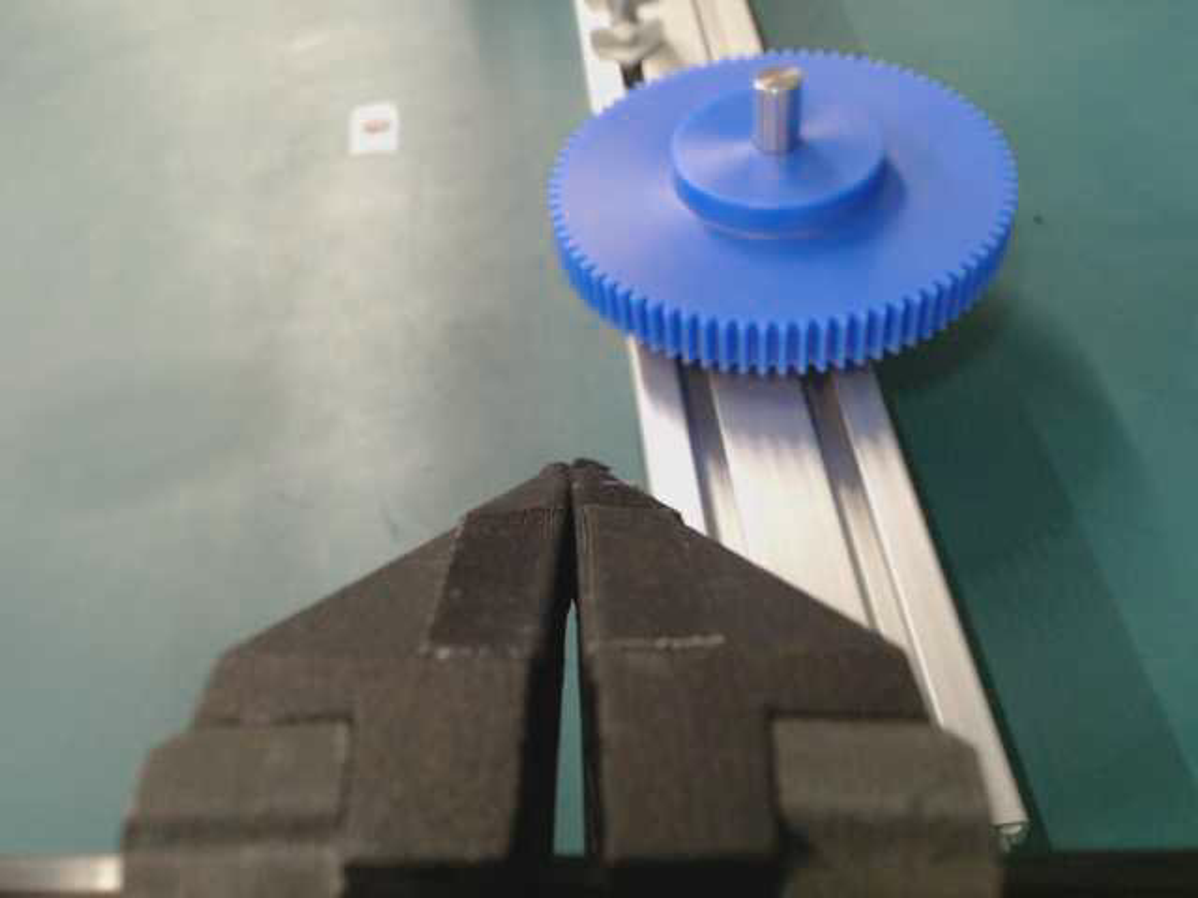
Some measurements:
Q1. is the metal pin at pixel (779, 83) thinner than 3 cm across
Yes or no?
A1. Yes

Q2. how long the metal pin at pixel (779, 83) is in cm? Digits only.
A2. 2.1

